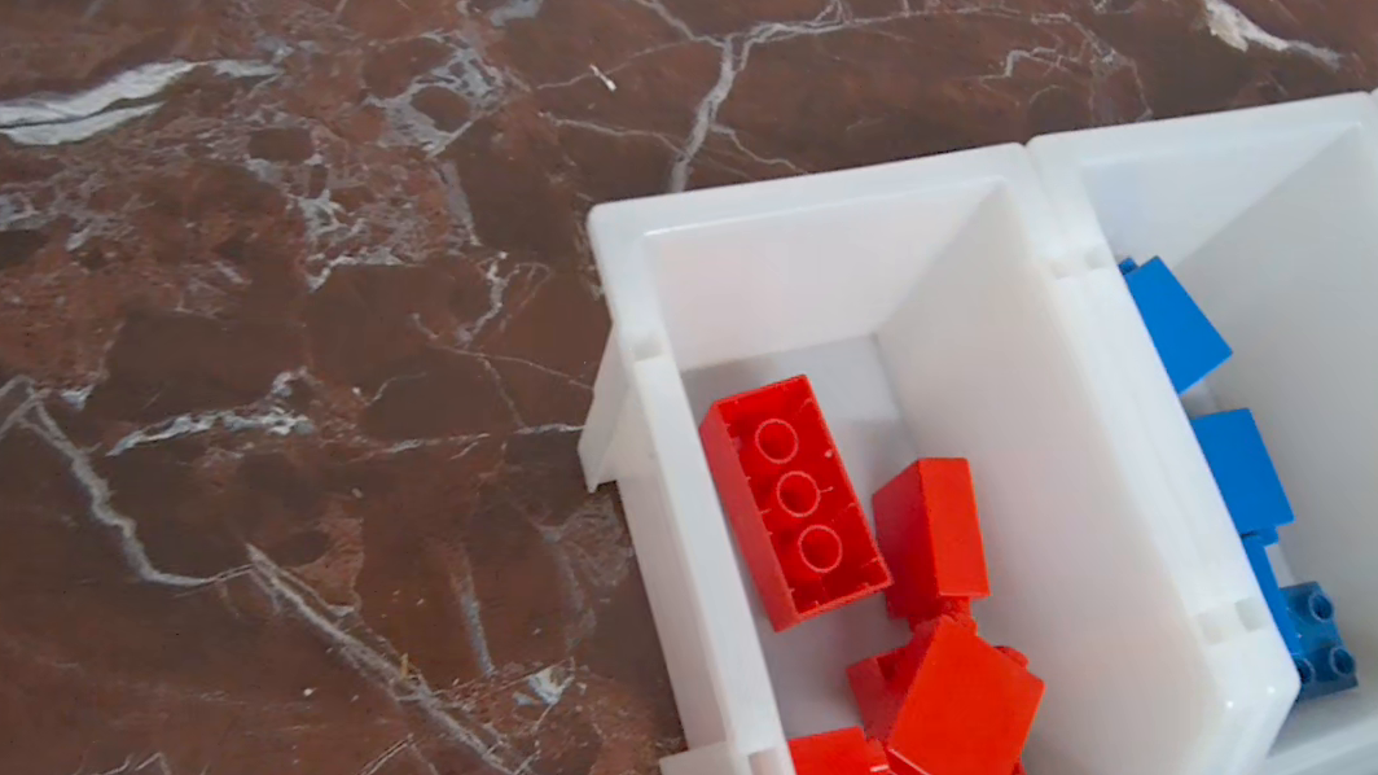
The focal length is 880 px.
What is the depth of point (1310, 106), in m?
0.254
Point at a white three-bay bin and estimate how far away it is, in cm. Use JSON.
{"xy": [921, 283], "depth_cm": 26.7}
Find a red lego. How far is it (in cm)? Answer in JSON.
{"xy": [791, 504], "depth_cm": 26.0}
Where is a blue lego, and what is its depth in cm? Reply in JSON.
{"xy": [1198, 337], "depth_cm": 27.9}
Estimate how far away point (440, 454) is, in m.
0.265
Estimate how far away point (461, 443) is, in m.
0.267
